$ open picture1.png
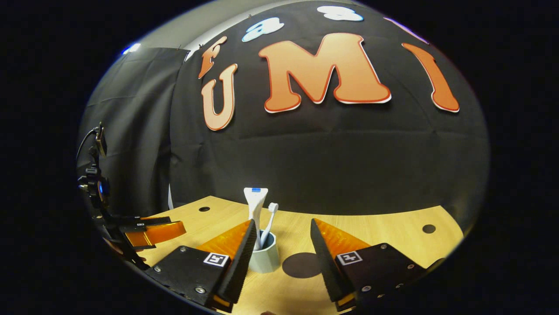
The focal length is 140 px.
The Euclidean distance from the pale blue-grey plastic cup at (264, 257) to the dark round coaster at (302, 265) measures 9 cm.
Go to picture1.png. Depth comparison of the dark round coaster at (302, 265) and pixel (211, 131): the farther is pixel (211, 131).
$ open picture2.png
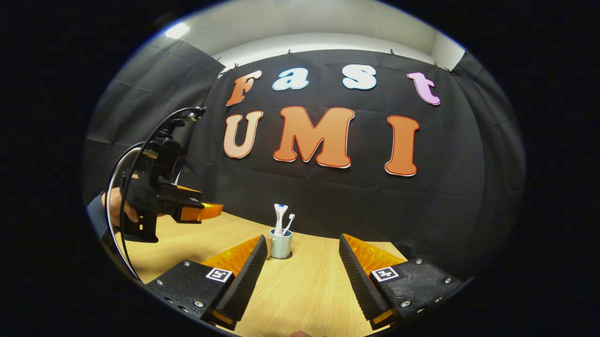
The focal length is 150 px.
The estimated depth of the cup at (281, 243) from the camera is 42 cm.
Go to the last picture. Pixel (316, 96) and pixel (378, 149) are 42 cm apart.
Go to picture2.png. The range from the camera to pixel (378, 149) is 57 cm.
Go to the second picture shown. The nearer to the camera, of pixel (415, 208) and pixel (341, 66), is pixel (415, 208).
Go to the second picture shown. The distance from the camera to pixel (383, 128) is 56 cm.
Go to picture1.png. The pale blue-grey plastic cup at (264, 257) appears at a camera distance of 18 cm.
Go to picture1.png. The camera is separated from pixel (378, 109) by 26 cm.
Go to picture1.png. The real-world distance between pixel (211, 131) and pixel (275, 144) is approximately 35 cm.
